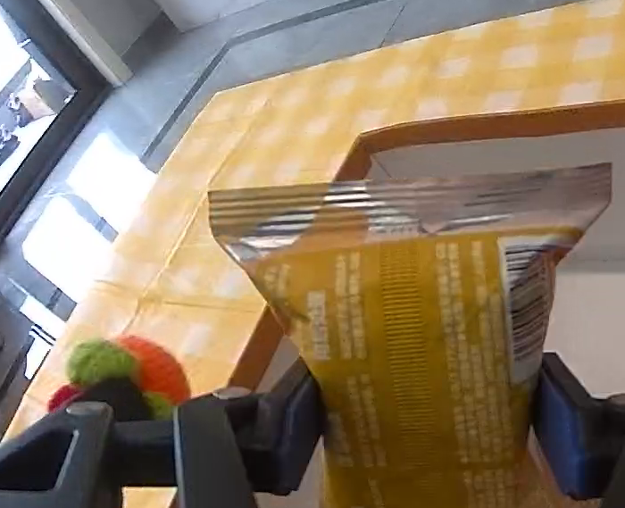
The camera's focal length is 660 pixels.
<question>How far back from the lens is the spot at (198, 430) (centimetres)?</question>
<answer>9.4</answer>
<question>Tell me the distance from the camera to the spot at (464, 393). Use centimetres.</question>
<answer>12.2</answer>
<question>Camera distance of the spot at (145, 438) (centimetres)?</question>
<answer>9.7</answer>
<question>Tell me the distance from the viewpoint to the spot at (204, 417). Use centimetres.</question>
<answer>9.9</answer>
<question>Estimate how far from the lens the spot at (537, 267) is. Use centimetres.</question>
<answer>12.0</answer>
<question>How far would I have to move to get from the spot at (145, 438) to the spot at (467, 332) in a straight line (centimetres)?</question>
<answer>6.0</answer>
<question>Is the spot at (186, 159) nearer to the point the photo was taken from than the spot at (467, 332)? Yes or no?</question>
<answer>no</answer>
